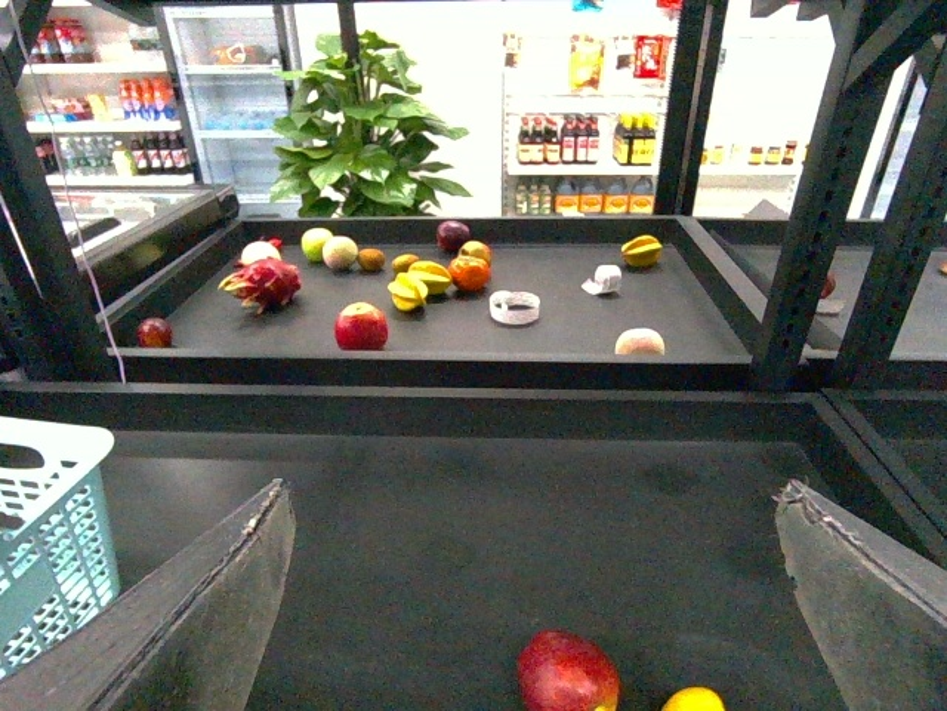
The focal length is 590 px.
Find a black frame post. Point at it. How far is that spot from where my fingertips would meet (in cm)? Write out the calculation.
Where the fingertips would meet: at (520, 494), depth ~ 10.0 cm
Black frame post: at (682, 163), depth ~ 173.4 cm
Ahead = object depth - fingertip depth = 173.4 - 10.0 = 163.4 cm
Right of the fingertips ~ 61.0 cm
Down from the fingertips ~ -61.0 cm
Straight-line distance = sqrt(ahead**2 + right**2 + down**2) = sqrt(163.4**2 + 61.0**2 + (-61.0)**2) = 184.8 cm
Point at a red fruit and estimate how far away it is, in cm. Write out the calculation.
Pixel: (567, 674)
Opposite edges: (518, 671), (616, 671)
Size in pixels = 616 - 518 = 98 px
True size ~ 8.2 cm
Distance = focal length * true size / size in pixels = 590 * 8.2 / 98 = 49.4 cm
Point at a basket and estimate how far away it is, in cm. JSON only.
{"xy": [56, 559], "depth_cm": 50.5}
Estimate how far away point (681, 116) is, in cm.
168.5
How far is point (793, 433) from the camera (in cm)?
79.8
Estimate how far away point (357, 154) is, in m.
2.155
